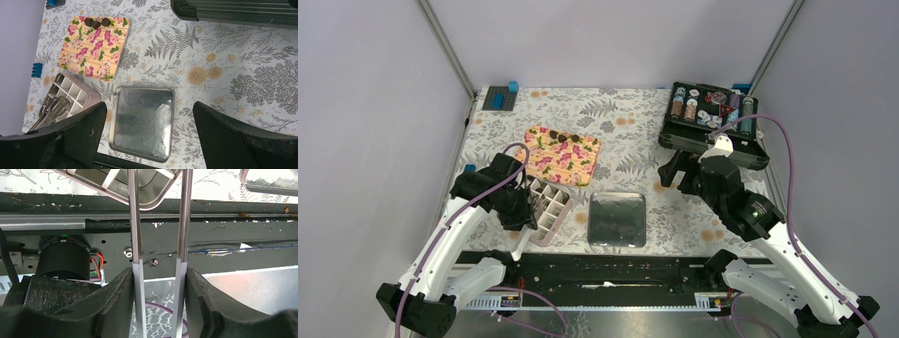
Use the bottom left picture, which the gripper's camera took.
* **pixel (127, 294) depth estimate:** 106 mm.
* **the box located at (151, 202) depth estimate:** 223 mm.
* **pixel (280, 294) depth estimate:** 525 mm.
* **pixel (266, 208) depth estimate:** 343 mm.
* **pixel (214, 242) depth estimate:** 353 mm.
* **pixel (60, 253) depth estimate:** 258 mm.
